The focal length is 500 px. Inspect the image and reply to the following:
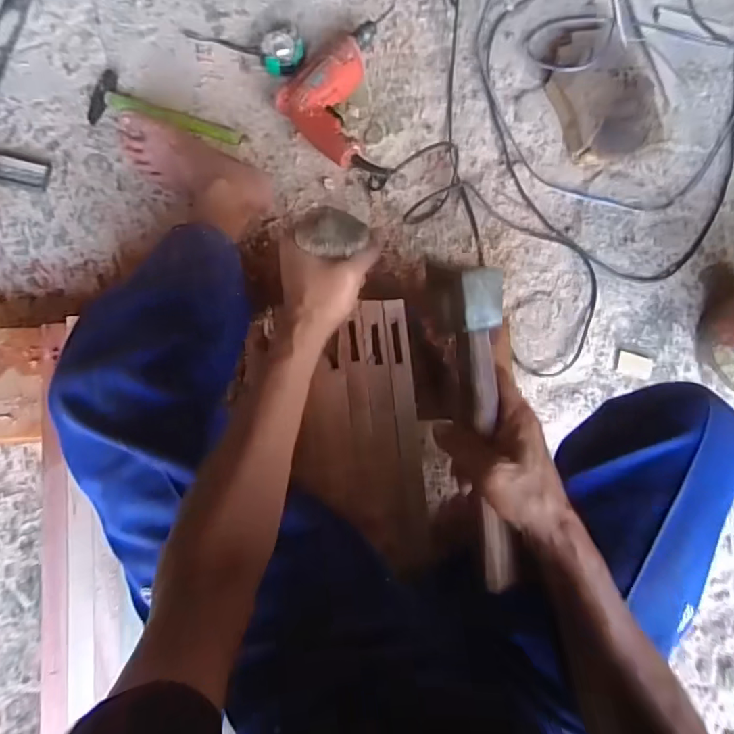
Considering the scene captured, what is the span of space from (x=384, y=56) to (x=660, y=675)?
0.927 m

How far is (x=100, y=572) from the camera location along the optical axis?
1.873 feet

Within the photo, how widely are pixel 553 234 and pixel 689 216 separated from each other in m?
0.255

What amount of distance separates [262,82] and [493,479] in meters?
0.763

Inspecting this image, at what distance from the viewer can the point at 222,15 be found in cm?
83.9

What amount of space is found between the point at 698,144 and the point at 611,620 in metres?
0.871

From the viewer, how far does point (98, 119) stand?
798 millimetres

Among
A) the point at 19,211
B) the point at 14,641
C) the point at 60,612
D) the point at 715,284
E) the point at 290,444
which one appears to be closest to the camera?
the point at 290,444

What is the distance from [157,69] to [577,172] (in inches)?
28.81

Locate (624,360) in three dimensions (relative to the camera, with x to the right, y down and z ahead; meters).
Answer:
(0.417, -0.010, 0.804)

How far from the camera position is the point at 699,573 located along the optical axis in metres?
0.437

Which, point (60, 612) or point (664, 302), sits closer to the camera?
point (60, 612)

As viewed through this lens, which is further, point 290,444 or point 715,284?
point 715,284

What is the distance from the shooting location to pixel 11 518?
2.240ft

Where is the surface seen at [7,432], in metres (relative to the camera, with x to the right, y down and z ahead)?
(-0.471, 0.085, 0.651)

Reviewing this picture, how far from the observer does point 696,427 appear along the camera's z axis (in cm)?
44.6

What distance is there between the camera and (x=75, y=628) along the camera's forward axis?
1.800ft

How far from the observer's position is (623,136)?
2.821ft

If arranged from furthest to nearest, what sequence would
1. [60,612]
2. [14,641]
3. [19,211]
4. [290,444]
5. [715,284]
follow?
[715,284] → [19,211] → [14,641] → [60,612] → [290,444]

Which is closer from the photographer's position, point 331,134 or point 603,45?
point 331,134

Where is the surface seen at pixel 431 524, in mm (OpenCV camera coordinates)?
(78, 189, 598)

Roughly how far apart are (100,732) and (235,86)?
869 mm

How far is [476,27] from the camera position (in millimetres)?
885
